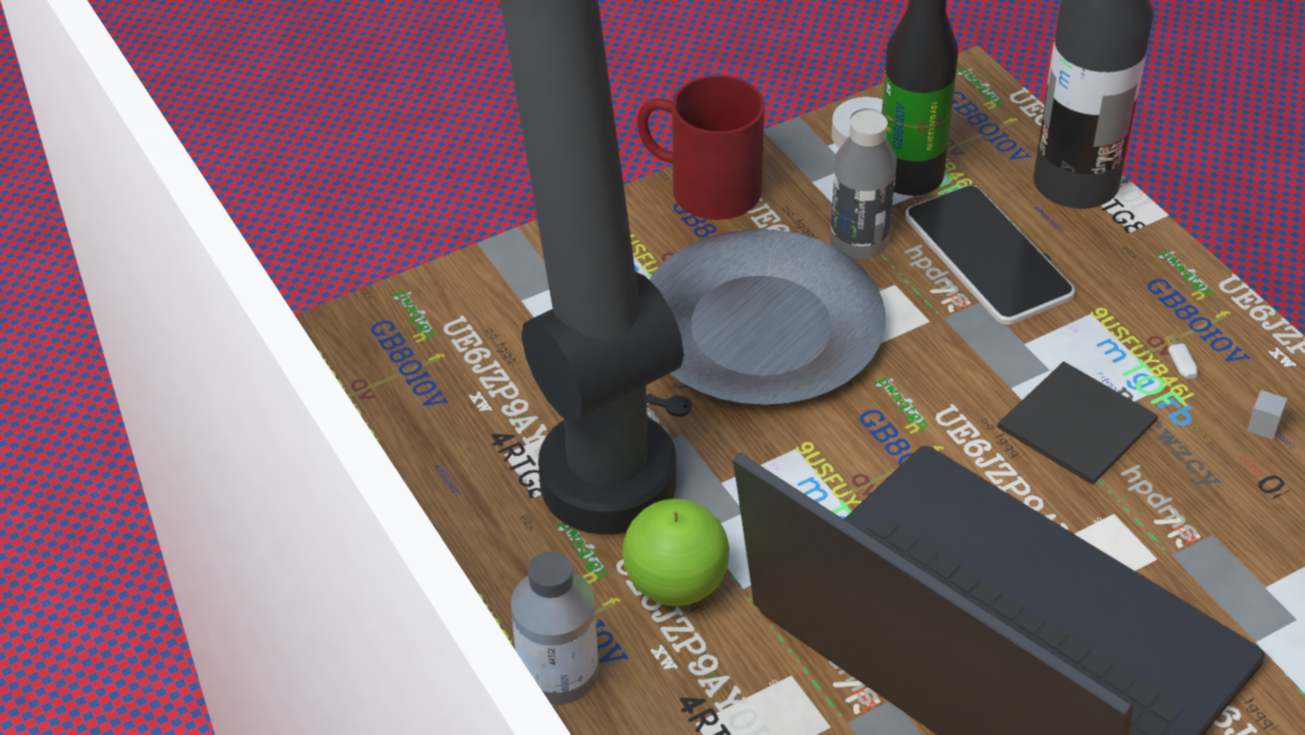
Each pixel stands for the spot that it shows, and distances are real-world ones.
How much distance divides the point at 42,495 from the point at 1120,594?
1.692m

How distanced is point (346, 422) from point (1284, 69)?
265.2 centimetres

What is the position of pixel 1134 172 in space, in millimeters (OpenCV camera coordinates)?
(732, -296, 3183)

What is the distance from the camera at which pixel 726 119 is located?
183.8 cm

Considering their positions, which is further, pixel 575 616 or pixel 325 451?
pixel 575 616

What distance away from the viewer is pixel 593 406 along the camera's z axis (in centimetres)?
147.8

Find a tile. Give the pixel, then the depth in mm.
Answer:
[1078, 422], 1646 mm

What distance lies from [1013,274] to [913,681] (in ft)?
1.526

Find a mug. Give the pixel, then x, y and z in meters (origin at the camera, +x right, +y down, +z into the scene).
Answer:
(707, 158), at (0.047, -0.177, 1.773)

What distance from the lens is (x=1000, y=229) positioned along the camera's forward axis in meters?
1.798

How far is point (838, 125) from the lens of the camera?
6.166ft

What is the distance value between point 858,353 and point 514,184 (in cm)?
156.1

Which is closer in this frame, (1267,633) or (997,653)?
(997,653)

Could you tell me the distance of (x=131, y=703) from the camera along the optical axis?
8.325 ft

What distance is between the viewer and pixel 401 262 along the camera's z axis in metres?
3.066

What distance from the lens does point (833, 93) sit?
3321mm

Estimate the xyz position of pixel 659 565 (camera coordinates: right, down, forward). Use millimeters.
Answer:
(5, 141, 1488)

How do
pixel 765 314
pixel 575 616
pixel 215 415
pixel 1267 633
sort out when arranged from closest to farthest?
pixel 215 415
pixel 575 616
pixel 1267 633
pixel 765 314

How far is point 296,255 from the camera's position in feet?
10.106
